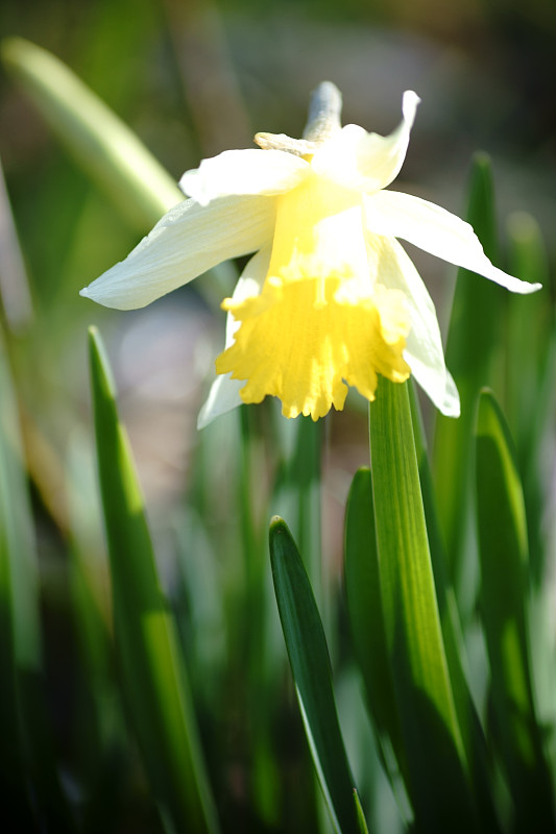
the narrow green leaf @ 468,379 distance to camera = 209 mm
depth reading for the yellow flower center = 168 mm
the narrow green leaf @ 468,379 → the white petal @ 186,249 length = 69 mm
the white petal @ 186,249 distance from viewpoint = 167 mm
